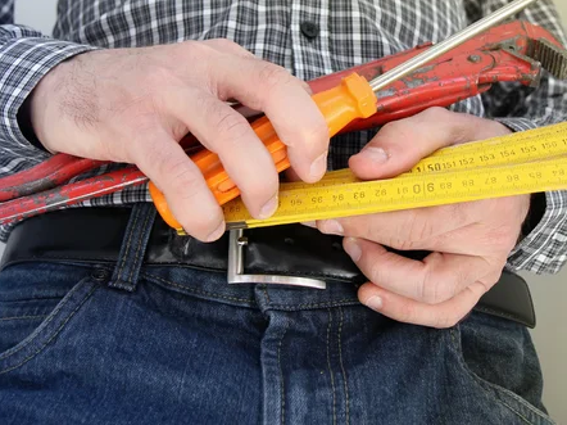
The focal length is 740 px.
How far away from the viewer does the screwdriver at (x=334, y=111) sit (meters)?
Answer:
0.321 metres
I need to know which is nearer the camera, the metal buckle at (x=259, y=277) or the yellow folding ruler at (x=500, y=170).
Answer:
the yellow folding ruler
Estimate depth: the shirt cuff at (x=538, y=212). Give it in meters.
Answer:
0.410 metres
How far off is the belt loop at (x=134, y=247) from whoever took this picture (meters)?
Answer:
0.379 metres
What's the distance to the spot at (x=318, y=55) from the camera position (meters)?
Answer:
0.429 metres
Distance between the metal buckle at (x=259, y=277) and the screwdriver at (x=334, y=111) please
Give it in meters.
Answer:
0.104 metres
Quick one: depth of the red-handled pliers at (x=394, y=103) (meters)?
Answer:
0.367 metres
